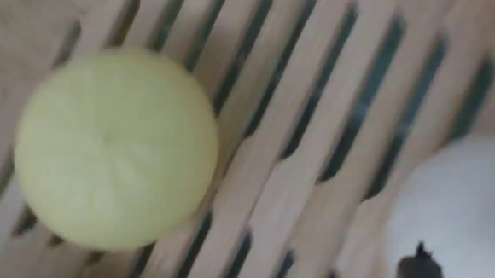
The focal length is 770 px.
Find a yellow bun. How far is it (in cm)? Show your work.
Pixel: (115, 138)
Edges: (14, 149), (218, 149)
Apparent size = 218 - 14 = 204 px
Actual size ≈ 5.4 cm
Distance = focal length × actual size / apparent size = 770 × 5.4 / 204 = 20.4 cm
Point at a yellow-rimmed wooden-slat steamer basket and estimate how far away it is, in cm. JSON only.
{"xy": [385, 26], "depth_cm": 21.9}
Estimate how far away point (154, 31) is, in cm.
24.3
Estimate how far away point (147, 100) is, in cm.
20.3
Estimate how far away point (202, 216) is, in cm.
22.3
